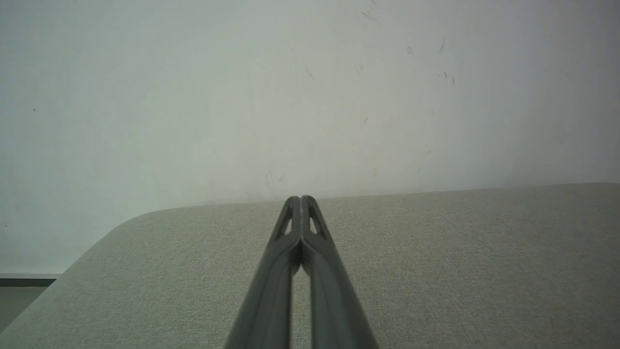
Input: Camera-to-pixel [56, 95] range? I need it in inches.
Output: 20.1 in
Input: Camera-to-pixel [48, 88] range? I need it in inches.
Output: 19.9 in
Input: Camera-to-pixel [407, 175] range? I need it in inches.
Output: 23.3 in
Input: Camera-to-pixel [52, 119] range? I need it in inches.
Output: 21.1 in
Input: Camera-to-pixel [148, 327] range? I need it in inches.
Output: 9.4 in
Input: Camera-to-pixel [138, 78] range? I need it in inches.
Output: 19.5 in
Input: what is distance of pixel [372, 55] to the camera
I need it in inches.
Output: 18.5 in
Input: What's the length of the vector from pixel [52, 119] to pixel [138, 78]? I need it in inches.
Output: 10.4 in
